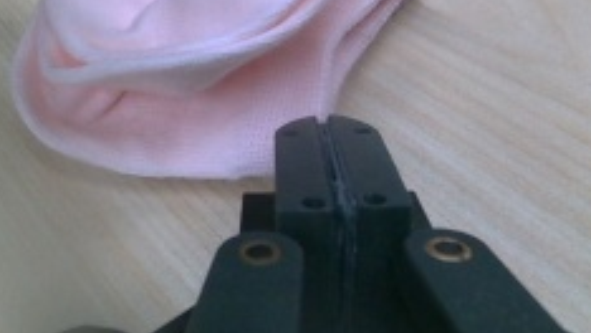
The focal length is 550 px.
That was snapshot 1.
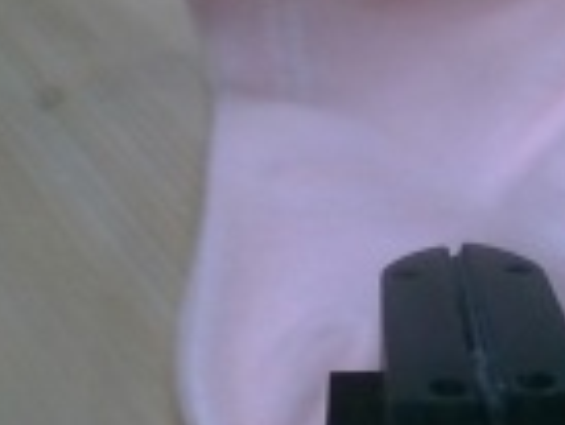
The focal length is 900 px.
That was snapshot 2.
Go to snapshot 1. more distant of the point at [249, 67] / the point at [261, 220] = point at [249, 67]
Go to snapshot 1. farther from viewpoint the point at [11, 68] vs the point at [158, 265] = point at [11, 68]
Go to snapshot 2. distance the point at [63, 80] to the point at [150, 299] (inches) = 2
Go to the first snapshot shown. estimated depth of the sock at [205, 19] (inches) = 4
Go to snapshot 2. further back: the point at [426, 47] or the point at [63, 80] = point at [63, 80]
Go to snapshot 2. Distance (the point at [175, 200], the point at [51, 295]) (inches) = 1
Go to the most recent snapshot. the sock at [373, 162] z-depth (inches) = 5
